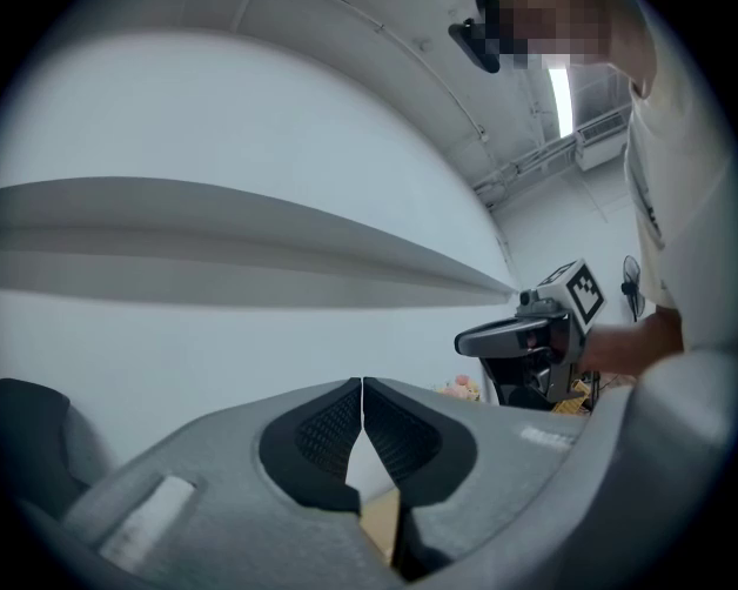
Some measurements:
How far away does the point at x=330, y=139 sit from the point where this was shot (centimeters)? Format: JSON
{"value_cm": 41}
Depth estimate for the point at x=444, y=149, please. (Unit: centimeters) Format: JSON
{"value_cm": 166}
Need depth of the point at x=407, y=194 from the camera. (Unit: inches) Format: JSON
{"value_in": 23}
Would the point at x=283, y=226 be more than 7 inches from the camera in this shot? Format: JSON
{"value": true}
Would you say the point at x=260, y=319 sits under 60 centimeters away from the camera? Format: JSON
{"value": true}
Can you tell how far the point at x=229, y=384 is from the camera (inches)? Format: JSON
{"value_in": 11}
